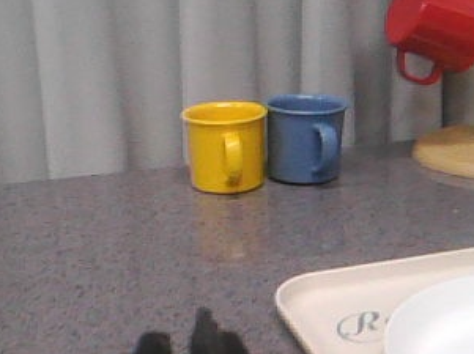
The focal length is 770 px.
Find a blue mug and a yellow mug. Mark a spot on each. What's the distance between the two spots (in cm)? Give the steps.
Blue mug: pixel (306, 120), depth ~ 67.1 cm
Yellow mug: pixel (225, 128), depth ~ 65.6 cm
Gap in the image plane ~ 7.1 cm
Depth gap = 67.1 - 65.6 = 1.5 cm
Distance = sqrt(gap in the image plane**2 + depth gap**2) = sqrt(7.1**2 + 1.5**2) = 7.3 cm
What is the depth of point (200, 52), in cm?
74.3
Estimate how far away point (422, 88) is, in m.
0.798
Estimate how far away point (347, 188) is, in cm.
68.4
